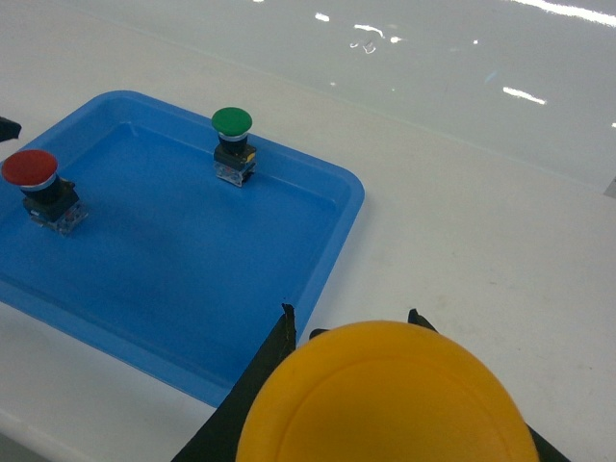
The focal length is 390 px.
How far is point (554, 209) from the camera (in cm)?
46.3
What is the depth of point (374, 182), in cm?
44.9
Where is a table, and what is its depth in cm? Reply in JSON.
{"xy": [481, 221], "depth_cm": 43.4}
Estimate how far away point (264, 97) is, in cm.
52.7
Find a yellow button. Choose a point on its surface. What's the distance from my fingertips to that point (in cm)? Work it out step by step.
Where the fingertips would meet: pixel (347, 327), depth ≈ 10.1 cm
Yellow button: pixel (385, 399), depth ≈ 6.3 cm
Forward = object depth - fingertip depth = 6.3 - 10.1 = -3.8 cm
Right of the fingertips ≈ 0.3 cm
Down from the fingertips ≈ 0.3 cm
Total distance = √(forward² + right² + down²) = √((-3.8)² + 0.3² + 0.3²) = 3.8 cm
